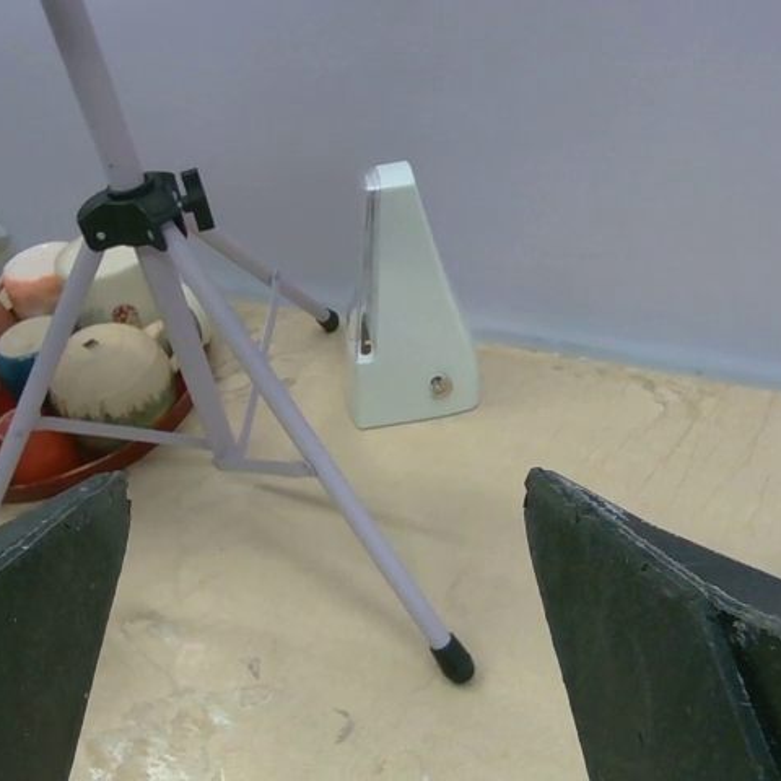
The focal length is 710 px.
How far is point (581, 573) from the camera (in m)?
0.12
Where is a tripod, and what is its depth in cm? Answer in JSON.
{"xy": [140, 215], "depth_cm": 37.4}
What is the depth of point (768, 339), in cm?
56.4
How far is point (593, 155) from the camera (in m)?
0.54
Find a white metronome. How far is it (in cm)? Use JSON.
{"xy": [409, 362], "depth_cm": 55.3}
